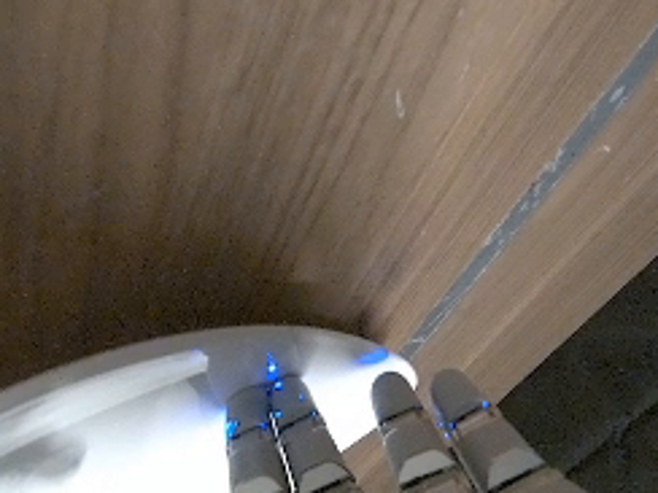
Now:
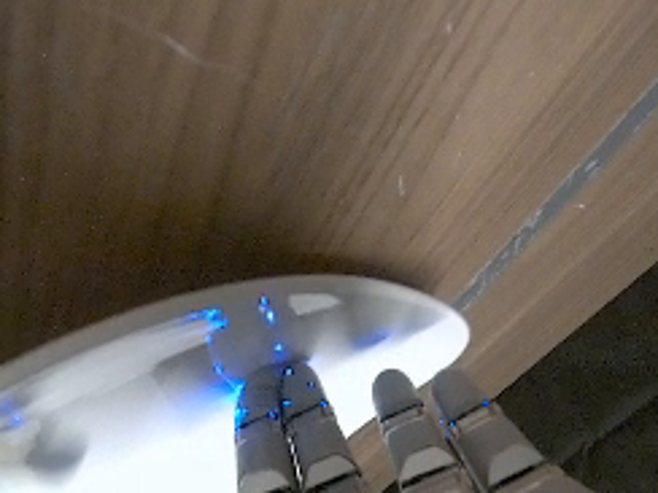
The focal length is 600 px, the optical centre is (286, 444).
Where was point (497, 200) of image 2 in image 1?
[520, 120]
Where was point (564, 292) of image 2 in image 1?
[595, 248]
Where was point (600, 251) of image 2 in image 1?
[633, 197]
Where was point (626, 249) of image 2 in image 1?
out of view
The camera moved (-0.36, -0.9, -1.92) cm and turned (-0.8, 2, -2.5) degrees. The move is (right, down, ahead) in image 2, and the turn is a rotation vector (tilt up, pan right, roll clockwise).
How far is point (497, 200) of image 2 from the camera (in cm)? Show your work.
Match in image 1: (520, 120)
Lens distortion: small, but non-square pixels can throw off triangulation
Depth ≈ 15.7 cm
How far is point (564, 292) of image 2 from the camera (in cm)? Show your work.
Match in image 1: (595, 248)
Lens distortion: small, but non-square pixels can throw off triangulation
Depth ≈ 25.8 cm
